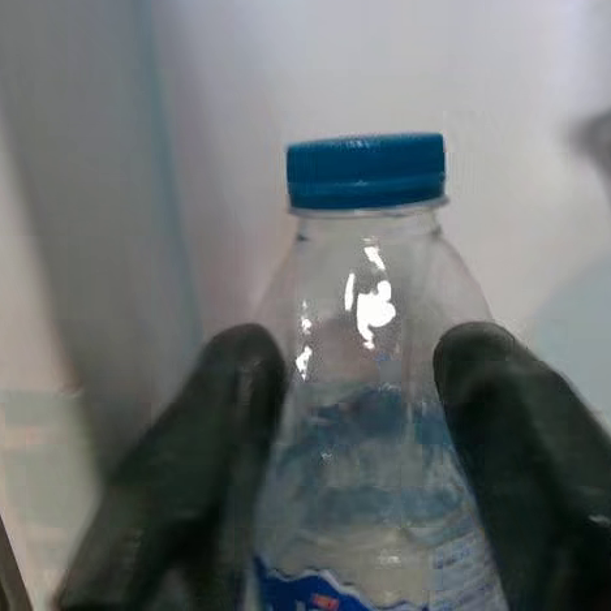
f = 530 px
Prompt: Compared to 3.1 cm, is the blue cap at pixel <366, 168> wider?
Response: Nope.

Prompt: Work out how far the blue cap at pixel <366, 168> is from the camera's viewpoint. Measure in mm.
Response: 89 mm.

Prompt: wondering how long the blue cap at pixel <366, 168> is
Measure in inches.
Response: 1.2 in.

